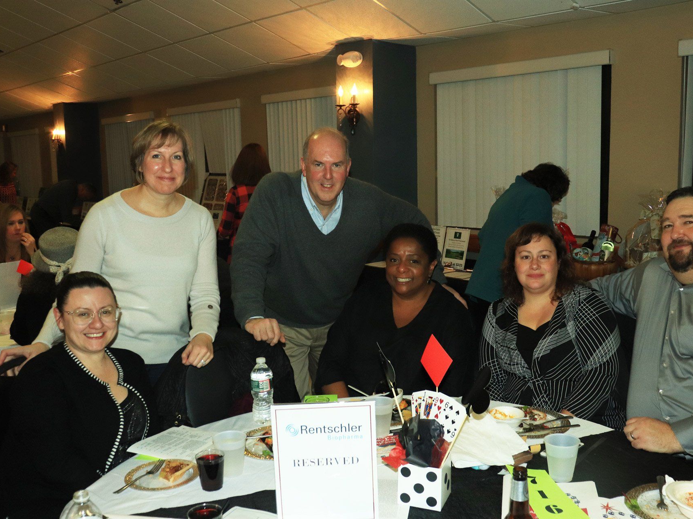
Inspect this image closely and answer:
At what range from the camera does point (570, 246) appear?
4.75 meters

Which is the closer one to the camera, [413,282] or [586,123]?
[413,282]

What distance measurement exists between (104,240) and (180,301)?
1.13 ft

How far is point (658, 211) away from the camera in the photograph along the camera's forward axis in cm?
435

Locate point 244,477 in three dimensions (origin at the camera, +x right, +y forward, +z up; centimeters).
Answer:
(-25, 158, -54)

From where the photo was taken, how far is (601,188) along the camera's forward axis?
4.88m

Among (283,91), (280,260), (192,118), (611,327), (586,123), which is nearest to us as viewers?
(611,327)

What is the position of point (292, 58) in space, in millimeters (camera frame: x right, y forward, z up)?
(-583, 6884, 2181)

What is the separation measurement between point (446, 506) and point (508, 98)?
461 centimetres

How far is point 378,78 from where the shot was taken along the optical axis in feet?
19.6

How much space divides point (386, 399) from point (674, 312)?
3.80ft

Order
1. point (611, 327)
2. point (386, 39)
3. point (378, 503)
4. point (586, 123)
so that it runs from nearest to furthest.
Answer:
1. point (378, 503)
2. point (611, 327)
3. point (586, 123)
4. point (386, 39)

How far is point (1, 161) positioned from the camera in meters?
14.5

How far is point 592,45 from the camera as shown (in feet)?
15.7

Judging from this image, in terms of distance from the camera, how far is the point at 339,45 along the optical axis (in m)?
6.25

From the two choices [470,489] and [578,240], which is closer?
[470,489]

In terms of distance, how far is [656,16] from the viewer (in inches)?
173

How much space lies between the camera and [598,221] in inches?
196

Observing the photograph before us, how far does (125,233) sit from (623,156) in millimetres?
3823

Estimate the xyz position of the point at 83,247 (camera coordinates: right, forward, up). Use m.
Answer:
(-0.93, 2.26, 0.04)

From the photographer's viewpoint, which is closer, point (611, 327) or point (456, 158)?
point (611, 327)

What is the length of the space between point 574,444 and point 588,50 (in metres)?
4.11

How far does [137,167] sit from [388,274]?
1.04 metres
